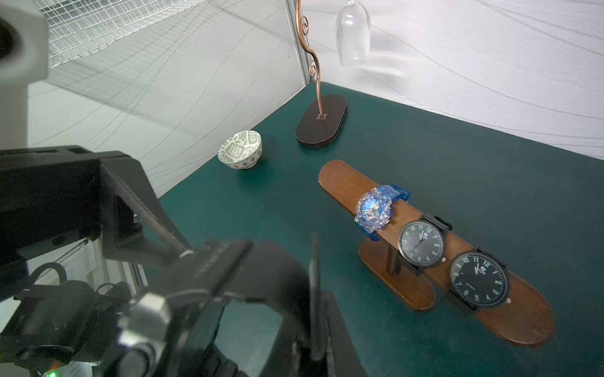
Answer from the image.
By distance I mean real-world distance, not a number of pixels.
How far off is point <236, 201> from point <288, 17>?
Straight line: 55 centimetres.
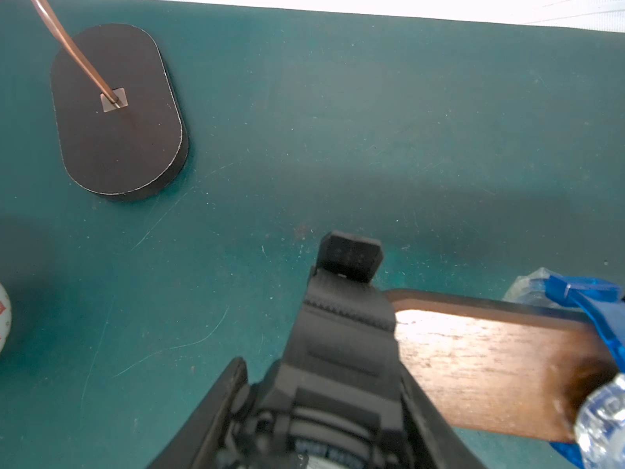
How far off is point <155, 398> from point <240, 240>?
Straight line: 14 centimetres.
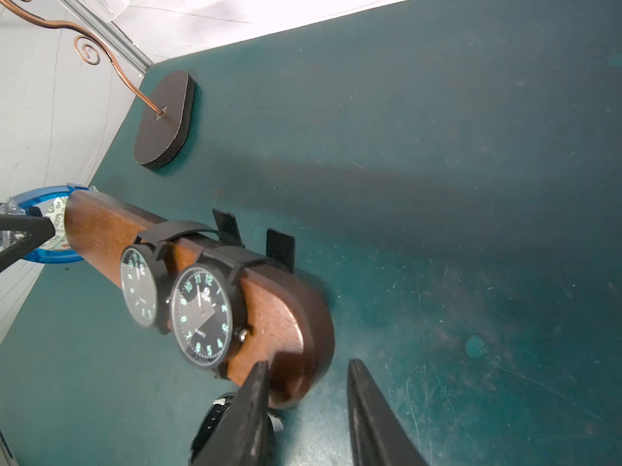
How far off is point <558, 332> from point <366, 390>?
Straight line: 19 centimetres.
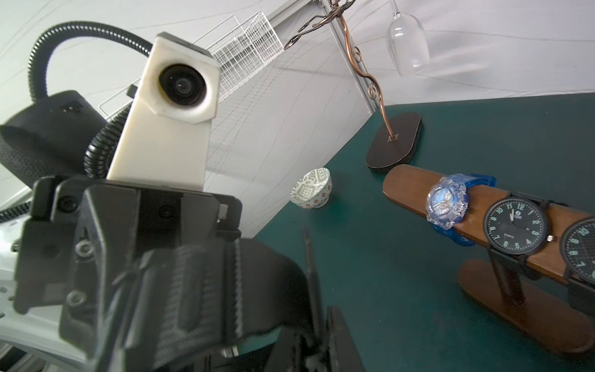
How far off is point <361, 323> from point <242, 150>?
Straight line: 51 centimetres.
